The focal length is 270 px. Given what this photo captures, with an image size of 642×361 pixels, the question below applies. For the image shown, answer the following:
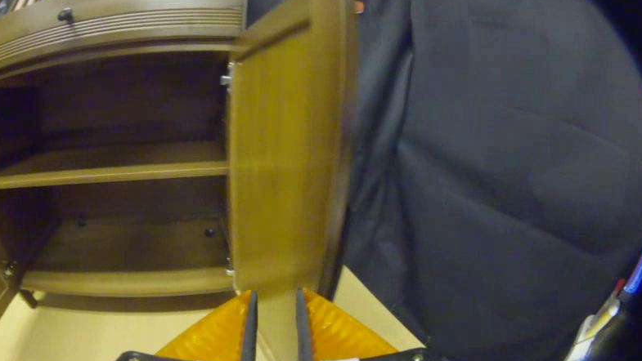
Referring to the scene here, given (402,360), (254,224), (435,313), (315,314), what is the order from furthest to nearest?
(435,313) > (254,224) > (315,314) > (402,360)

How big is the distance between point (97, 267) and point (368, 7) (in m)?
1.261

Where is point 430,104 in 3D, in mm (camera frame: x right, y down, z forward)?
(412, -312, 870)

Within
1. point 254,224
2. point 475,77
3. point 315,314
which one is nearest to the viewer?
point 315,314

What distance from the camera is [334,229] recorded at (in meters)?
0.161

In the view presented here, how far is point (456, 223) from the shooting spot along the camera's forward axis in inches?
31.98

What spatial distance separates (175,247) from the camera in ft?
1.837

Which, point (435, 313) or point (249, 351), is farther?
point (435, 313)

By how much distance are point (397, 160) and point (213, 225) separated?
0.767 meters

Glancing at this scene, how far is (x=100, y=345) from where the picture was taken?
0.265 metres

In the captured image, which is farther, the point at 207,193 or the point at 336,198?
the point at 207,193

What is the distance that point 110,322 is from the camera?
0.336m

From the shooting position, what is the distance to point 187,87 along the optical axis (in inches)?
21.51

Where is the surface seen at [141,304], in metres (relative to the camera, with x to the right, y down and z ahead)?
(-0.389, 0.324, 0.427)

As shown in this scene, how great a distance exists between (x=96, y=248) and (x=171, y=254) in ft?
0.703

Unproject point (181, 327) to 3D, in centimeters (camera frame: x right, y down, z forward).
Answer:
(-27.7, 35.7, 41.4)

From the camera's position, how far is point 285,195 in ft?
0.699

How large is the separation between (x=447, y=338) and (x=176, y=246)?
1.064 m

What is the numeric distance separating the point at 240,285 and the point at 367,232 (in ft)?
2.721

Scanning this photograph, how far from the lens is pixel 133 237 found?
1.792 feet

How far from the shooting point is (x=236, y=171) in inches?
14.10

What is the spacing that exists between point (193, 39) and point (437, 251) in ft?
3.311

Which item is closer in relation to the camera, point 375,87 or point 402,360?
point 402,360
